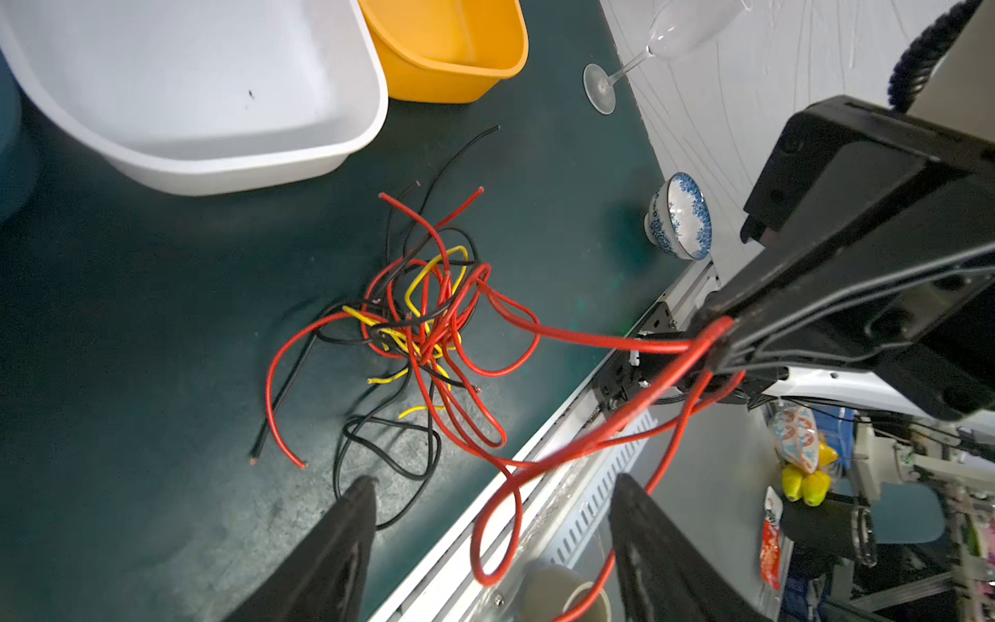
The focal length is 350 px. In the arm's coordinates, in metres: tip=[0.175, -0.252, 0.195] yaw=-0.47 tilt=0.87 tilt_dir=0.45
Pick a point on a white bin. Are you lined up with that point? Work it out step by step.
White bin: pixel (219, 96)
Where the gripper would land, going straight down: (329, 422)
Offset right in the image ≈ -0.085 m
Offset up in the image ≈ 0.200 m
Image right, in the arm's axes = (cos(yaw), sin(yaw)) = (cos(-0.47), sin(-0.47)) = (0.892, -0.453)
Image up, in the arm's axes = (-sin(yaw), cos(yaw)) = (0.453, 0.892)
Move = offset right * image right + offset up * image up = -0.085 * (0.892, -0.453) + 0.200 * (0.453, 0.892) = (0.015, 0.217) m
Goal = tip + move = (0.175, -0.252) + (0.015, 0.217) = (0.190, -0.035) m
Length of the move = sqrt(0.015^2 + 0.217^2) = 0.218 m
Lined up (within 0.02 m)? 0.218 >= 0.02, so no
